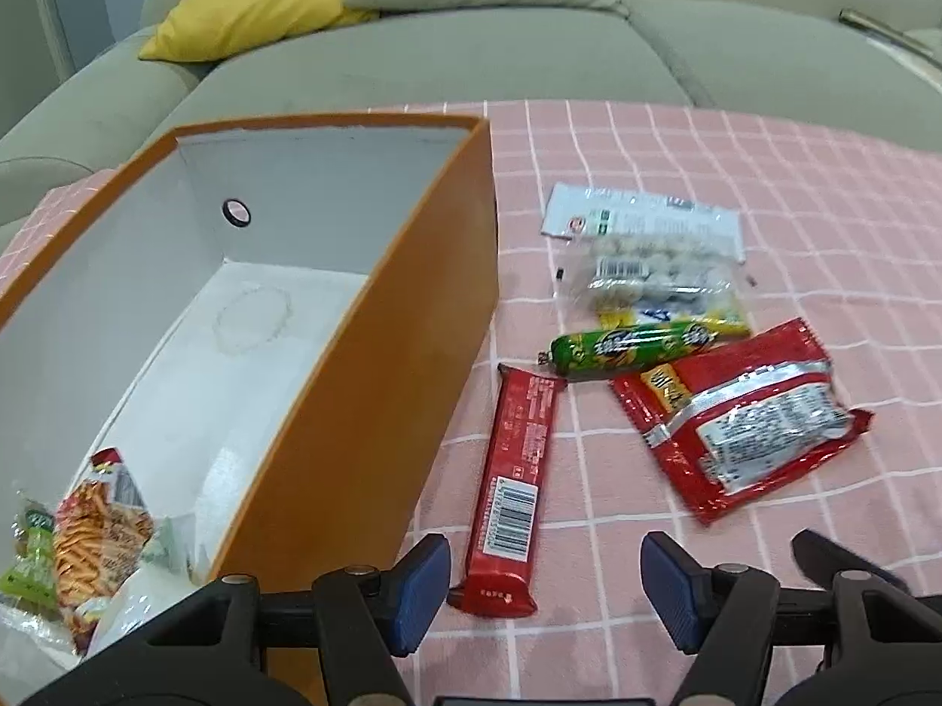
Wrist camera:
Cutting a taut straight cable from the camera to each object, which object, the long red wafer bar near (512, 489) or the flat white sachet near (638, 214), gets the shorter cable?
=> the long red wafer bar
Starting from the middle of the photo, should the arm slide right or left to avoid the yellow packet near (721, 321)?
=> left
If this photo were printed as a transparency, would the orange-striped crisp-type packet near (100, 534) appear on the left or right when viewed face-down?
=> right
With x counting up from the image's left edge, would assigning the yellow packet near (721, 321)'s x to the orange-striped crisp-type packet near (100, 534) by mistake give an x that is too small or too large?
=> too large
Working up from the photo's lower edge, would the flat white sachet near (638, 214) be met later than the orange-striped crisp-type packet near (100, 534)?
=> yes
